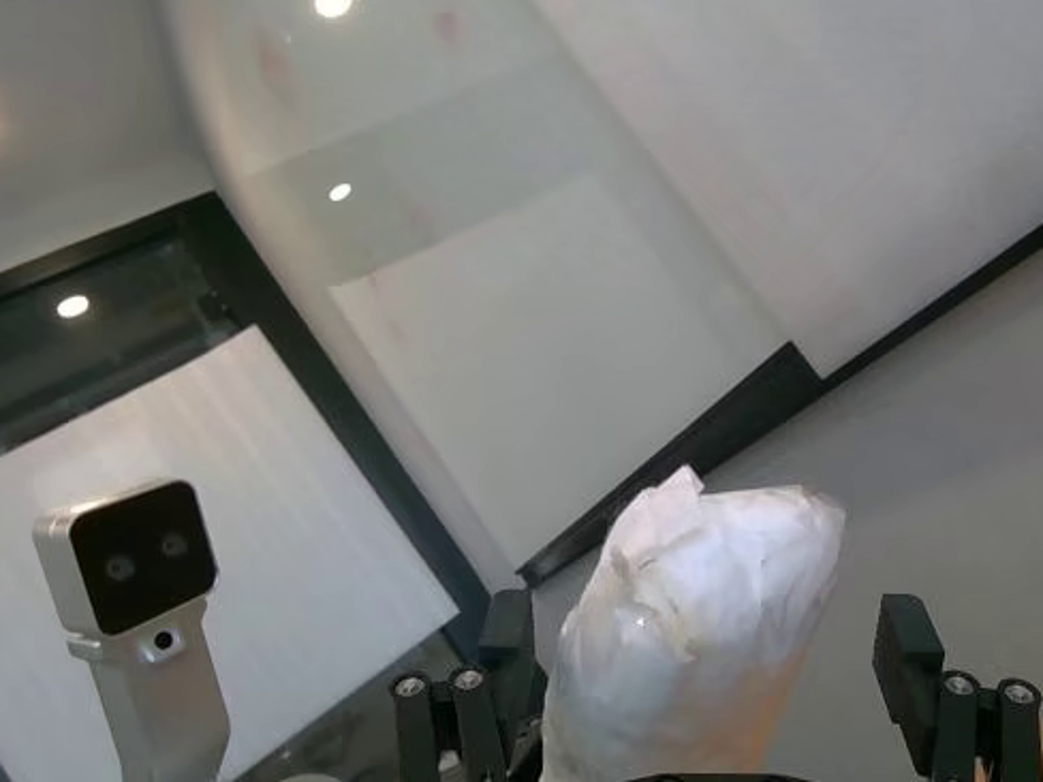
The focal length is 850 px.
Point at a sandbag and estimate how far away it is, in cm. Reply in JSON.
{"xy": [695, 605], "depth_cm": 14.0}
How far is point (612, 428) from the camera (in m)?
1.147
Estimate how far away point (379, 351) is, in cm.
191.6
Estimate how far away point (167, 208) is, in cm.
252.4
